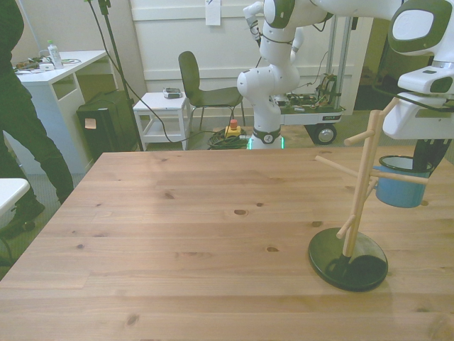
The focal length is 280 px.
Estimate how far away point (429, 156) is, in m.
0.508
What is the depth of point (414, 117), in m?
0.462
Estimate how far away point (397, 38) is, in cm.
48.7
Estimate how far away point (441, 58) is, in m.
0.442
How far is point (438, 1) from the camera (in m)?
0.432
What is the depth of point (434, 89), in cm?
42.8
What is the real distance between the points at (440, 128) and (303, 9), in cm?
47.6
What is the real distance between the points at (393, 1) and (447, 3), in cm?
20.4
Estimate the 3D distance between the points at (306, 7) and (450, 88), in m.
0.458
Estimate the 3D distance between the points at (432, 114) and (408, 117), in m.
0.043
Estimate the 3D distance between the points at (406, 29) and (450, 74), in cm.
11.1
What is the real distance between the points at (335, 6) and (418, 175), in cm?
41.0
